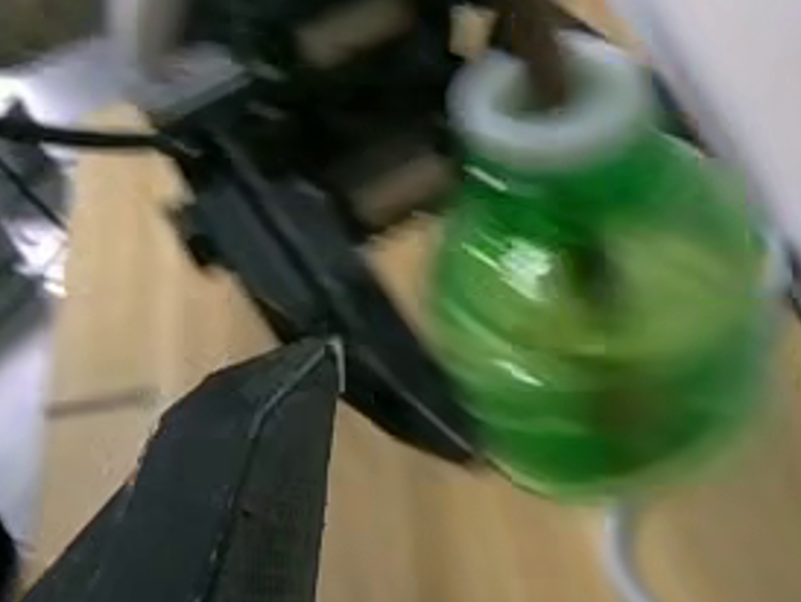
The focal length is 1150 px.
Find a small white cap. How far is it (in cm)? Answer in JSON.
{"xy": [606, 112], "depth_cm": 12.3}
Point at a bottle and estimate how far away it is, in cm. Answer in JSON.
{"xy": [606, 264], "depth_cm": 12.7}
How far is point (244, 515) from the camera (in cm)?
7.3
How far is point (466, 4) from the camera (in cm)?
19.8
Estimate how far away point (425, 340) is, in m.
0.154
